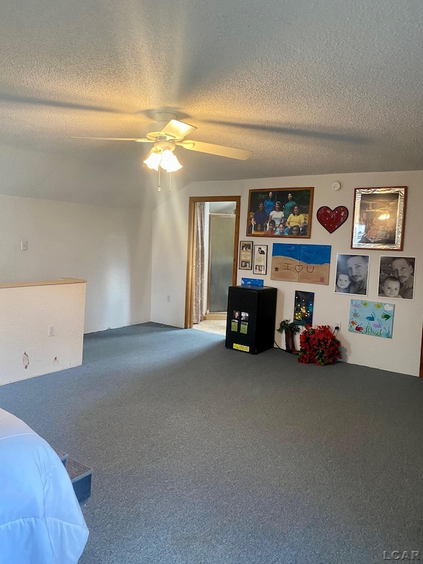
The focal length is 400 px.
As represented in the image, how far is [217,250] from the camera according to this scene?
7332mm

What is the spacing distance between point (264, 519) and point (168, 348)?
314cm

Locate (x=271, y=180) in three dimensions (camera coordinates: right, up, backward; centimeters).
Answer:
(78, 132, -526)

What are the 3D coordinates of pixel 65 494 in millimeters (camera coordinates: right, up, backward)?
(-576, -842, -1591)

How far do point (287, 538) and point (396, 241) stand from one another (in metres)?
3.46

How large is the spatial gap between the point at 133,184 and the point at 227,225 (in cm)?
235

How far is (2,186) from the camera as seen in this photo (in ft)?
14.6

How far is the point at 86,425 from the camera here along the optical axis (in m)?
2.98

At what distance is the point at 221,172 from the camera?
16.4 feet

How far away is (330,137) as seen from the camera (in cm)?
323

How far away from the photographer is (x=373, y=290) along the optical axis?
15.2ft

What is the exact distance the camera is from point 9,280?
4.72 metres

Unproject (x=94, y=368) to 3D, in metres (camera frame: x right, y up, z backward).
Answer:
(-1.23, -0.91, -4.23)

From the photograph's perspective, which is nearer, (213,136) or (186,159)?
(213,136)

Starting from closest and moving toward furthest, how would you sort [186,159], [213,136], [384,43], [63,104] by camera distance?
[384,43] < [63,104] < [213,136] < [186,159]

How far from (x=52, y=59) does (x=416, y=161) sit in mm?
3361

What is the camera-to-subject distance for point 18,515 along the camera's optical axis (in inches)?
55.2

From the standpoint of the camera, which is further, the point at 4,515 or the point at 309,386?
the point at 309,386

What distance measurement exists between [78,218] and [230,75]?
12.5 feet

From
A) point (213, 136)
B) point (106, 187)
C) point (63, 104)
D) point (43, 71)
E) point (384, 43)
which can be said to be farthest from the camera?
point (106, 187)

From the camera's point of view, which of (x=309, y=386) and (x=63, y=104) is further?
(x=309, y=386)

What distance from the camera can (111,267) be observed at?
5.96 m

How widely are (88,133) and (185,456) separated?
2.68 metres
